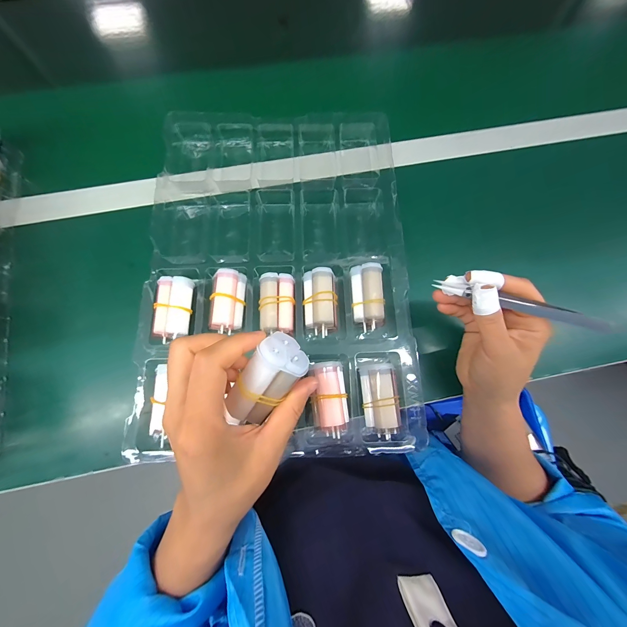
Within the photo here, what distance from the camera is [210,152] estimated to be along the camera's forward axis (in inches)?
14.56

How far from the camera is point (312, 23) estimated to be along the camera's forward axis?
1683mm

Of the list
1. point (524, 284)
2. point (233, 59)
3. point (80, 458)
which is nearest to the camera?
point (524, 284)

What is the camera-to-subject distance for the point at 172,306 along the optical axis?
0.284 m

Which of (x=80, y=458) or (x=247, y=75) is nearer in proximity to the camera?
(x=80, y=458)

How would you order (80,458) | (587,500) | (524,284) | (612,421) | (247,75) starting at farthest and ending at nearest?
(247,75)
(612,421)
(80,458)
(587,500)
(524,284)

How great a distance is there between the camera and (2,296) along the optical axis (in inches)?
12.21

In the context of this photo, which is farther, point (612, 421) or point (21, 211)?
point (612, 421)

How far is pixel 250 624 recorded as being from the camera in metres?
0.150

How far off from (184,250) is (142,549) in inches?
11.04

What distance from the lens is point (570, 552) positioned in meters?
0.179

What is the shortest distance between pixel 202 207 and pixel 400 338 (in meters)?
0.285

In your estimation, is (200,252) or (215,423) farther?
(200,252)

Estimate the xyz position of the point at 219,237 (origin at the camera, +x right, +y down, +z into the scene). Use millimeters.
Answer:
(-115, -93, 341)

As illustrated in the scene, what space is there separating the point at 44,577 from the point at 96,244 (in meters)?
1.544

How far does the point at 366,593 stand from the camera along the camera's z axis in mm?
175

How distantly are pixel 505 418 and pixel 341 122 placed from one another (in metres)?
0.382

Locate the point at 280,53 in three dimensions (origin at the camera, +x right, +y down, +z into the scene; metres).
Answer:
(-0.212, -1.653, 1.768)

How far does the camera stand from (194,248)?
1.099 ft

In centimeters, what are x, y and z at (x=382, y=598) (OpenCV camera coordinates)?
(4.2, 17.5, 17.1)

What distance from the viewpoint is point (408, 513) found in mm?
218

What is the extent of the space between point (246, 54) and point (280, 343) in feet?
7.202

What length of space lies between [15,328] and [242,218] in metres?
0.280
